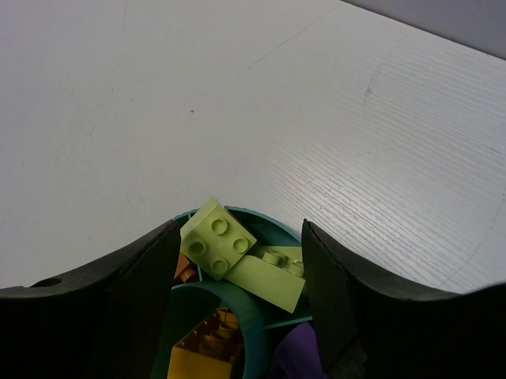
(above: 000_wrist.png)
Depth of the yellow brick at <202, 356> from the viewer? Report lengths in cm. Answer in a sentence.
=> The depth is 15.0 centimetres.
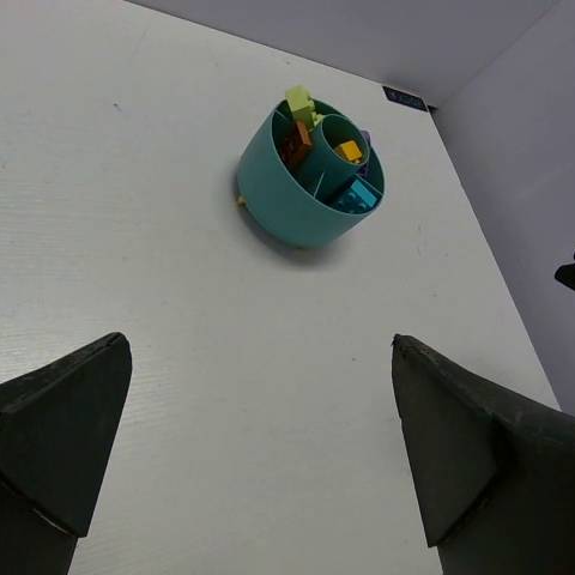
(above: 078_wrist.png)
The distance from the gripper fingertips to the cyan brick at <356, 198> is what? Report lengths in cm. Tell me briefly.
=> Something like 37.7 centimetres.
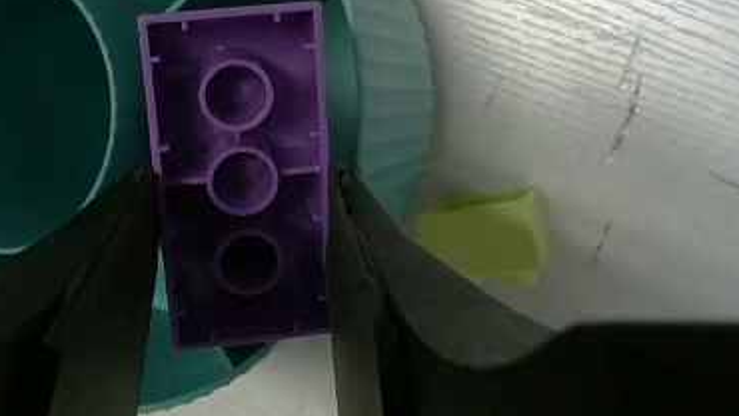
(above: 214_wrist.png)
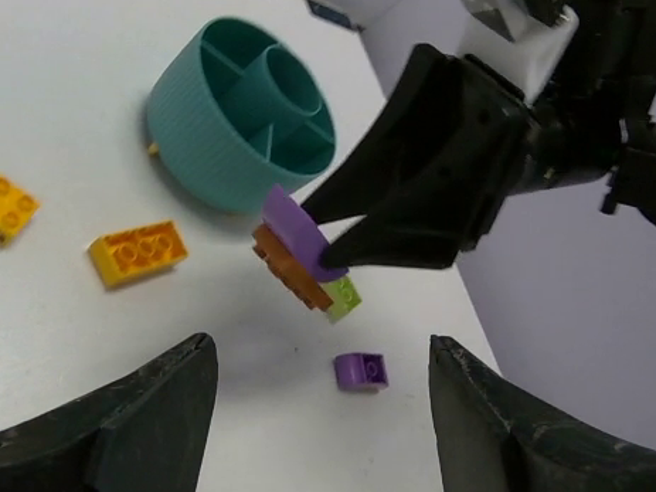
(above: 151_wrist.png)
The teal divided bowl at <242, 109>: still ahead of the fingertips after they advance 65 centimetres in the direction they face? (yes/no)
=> No.
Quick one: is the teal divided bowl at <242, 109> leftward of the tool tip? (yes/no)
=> Yes.
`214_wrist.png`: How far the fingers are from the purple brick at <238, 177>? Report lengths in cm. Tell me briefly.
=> Looks like 0.5 centimetres.
